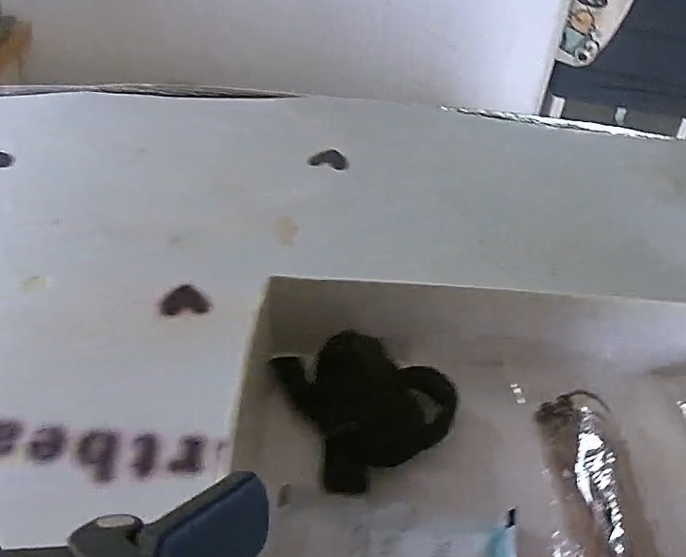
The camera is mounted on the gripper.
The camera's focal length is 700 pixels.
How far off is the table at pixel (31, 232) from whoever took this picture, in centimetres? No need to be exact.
roughly 43 cm
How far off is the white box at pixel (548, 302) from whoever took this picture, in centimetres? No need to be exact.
roughly 34 cm
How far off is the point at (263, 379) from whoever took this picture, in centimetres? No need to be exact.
roughly 32 cm
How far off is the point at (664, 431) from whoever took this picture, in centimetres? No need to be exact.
roughly 33 cm
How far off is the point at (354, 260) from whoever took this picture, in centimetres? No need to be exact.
roughly 42 cm
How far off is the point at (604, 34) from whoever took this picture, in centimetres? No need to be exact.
roughly 133 cm
